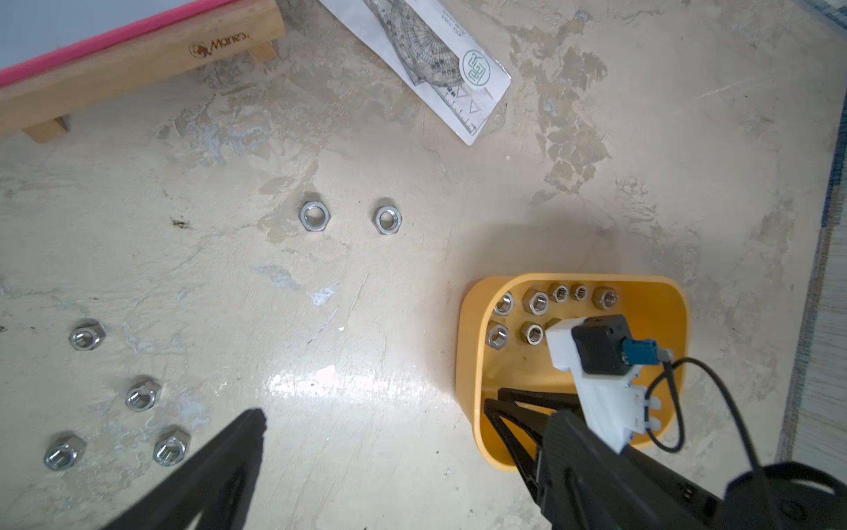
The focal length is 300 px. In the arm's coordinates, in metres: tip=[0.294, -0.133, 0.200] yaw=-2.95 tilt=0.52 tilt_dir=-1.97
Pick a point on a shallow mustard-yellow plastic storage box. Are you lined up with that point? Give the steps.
Shallow mustard-yellow plastic storage box: pixel (467, 357)
Going straight down, the gripper lands at: (350, 307)
Gap right in the image ≈ 0.102 m
Gap up in the image ≈ -0.044 m
Image right, in the arm's axes = (cos(yaw), sin(yaw)) = (cos(-2.95), sin(-2.95)) = (-0.982, -0.190)
Image up, in the arm's axes = (-sin(yaw), cos(yaw)) = (0.190, -0.982)
Move = gap right × image right + gap up × image up = 0.102 × (-0.982, -0.190) + (-0.044) × (0.190, -0.982) = (-0.109, 0.024) m
Goal = tip + move = (0.294, -0.133) + (-0.109, 0.024) = (0.185, -0.109) m
Length of the move = √((-0.109)² + 0.024²) = 0.112 m
Lined up (within 0.02 m)? 0.112 ≥ 0.02, so no
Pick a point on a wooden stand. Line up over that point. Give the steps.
Wooden stand: pixel (137, 59)
Going straight down, the gripper lands at: (350, 307)
Gap right in the image ≈ -0.125 m
Gap up in the image ≈ 0.156 m
Image right, in the arm's axes = (cos(yaw), sin(yaw)) = (cos(-2.95), sin(-2.95)) = (-0.982, -0.190)
Image up, in the arm's axes = (-sin(yaw), cos(yaw)) = (0.190, -0.982)
Move = gap right × image right + gap up × image up = -0.125 × (-0.982, -0.190) + 0.156 × (0.190, -0.982) = (0.152, -0.129) m
Goal = tip + move = (0.294, -0.133) + (0.152, -0.129) = (0.446, -0.262) m
Length of the move = √(0.152² + (-0.129)²) = 0.199 m
Lined up before the move (within 0.02 m)? 0.199 ≥ 0.02, so no
